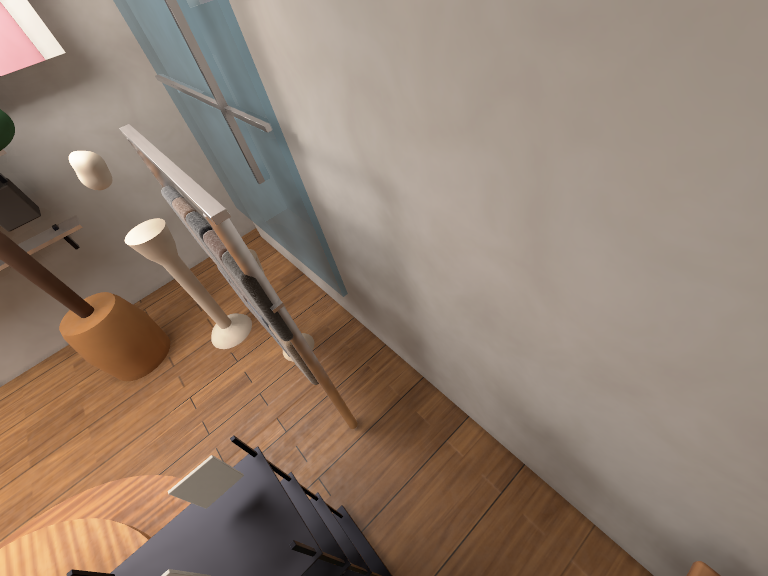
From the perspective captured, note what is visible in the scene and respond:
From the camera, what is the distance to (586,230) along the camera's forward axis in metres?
0.81

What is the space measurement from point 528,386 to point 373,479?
116.5cm

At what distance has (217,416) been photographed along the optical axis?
2.57 m

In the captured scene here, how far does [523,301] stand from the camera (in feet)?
3.72

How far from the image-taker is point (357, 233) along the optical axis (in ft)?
5.97

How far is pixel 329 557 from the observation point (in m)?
1.08

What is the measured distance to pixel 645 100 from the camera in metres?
0.58

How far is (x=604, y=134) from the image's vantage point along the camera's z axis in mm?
657

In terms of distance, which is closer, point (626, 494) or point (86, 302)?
point (626, 494)

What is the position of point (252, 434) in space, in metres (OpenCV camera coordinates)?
(-0.879, 0.980, 2.432)

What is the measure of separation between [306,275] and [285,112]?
1903 millimetres

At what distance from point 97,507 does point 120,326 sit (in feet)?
4.18

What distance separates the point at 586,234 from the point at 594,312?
238mm

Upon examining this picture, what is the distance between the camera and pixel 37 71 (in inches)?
96.21

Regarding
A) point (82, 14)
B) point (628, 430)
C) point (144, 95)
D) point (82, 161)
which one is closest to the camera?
point (628, 430)

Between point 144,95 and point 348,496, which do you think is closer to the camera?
point 348,496

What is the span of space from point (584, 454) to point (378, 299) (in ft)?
4.17

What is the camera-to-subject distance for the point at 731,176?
1.823ft

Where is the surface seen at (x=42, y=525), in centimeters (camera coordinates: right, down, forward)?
(-170.6, 118.7, 181.7)

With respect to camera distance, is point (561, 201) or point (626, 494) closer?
point (561, 201)

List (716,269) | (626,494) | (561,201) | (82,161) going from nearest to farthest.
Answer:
(716,269) → (561,201) → (626,494) → (82,161)

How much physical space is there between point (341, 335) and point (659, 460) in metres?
2.10

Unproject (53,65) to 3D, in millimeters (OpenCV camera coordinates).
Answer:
(-2252, -1516, 2478)
